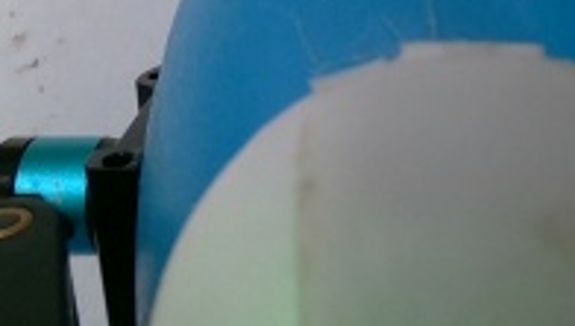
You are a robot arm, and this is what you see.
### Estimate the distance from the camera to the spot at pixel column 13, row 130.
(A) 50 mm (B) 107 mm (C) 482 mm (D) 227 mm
(D)

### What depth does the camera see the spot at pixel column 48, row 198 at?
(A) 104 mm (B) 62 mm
(A)

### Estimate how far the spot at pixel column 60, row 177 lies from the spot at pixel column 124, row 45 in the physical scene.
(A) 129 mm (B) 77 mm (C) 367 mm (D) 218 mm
(A)

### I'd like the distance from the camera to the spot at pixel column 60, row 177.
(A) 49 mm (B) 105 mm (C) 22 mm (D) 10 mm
(B)

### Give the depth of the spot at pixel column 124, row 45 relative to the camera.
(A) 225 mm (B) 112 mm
(A)

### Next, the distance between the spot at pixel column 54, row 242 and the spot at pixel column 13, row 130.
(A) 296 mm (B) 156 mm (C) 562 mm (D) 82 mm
(B)

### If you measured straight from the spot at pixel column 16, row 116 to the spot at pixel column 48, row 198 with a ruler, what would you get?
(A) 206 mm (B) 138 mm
(B)

